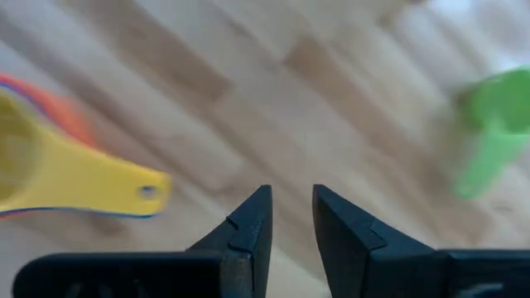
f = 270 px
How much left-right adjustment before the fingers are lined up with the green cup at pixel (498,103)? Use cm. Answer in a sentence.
The sideways correction needed to align the end effector with the green cup at pixel (498,103) is 22.5 centimeters right.
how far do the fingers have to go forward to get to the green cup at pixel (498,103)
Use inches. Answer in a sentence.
In the gripper's forward direction, the gap from the tips to the green cup at pixel (498,103) measures 7.1 inches.
